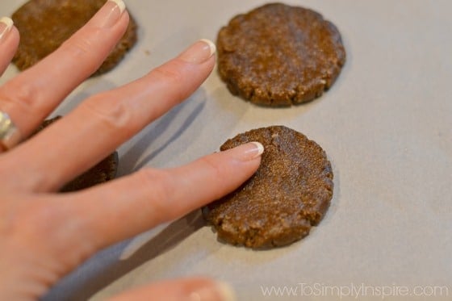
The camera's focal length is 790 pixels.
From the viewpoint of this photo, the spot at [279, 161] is three hundred fifteen millimetres away.
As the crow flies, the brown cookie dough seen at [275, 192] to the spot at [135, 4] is one hundred thirty-eight millimetres.
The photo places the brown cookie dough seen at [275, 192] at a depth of three hundred six millimetres.
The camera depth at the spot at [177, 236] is three hundred four millimetres.
